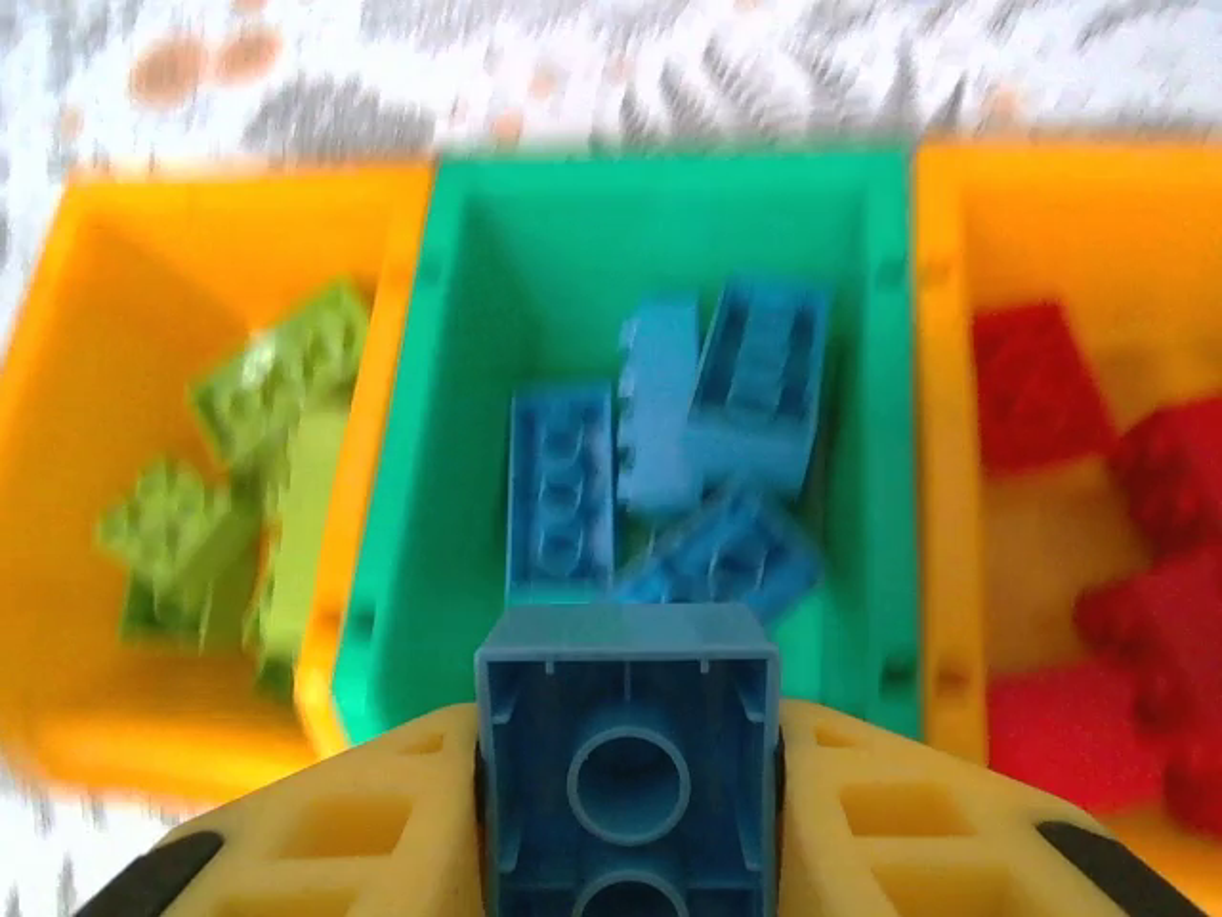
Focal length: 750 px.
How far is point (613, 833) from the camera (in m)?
0.074
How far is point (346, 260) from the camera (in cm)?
23.6
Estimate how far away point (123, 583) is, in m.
0.238
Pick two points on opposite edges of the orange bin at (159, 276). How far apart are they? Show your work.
True size ≈ 17.5 cm
Edge pixels: (127, 788), (233, 180)
Size in the image = sqrt((233 - 127)^2 + (788 - 180)^2) = 617 px
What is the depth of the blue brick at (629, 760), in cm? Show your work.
True size ≈ 2.9 cm
Edge pixels: (484, 760), (774, 760)
Size in the image = 774 - 484 = 290 px
Depth = focal length * true size / size in the image = 750 * 2.9 / 290 = 7.5 cm
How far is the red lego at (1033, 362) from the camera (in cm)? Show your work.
True size ≈ 4.6 cm
Edge pixels: (1023, 306), (1051, 464)
Size in the image = sqrt((1051 - 1023)^2 + (464 - 306)^2) = 160 px
Depth = focal length * true size / size in the image = 750 * 4.6 / 160 = 21.6 cm
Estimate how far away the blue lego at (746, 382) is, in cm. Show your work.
True size ≈ 3.1 cm
Edge pixels: (699, 374), (817, 395)
Size in the image = sqrt((817 - 699)^2 + (395 - 374)^2) = 120 px
Depth = focal length * true size / size in the image = 750 * 3.1 / 120 = 19.4 cm
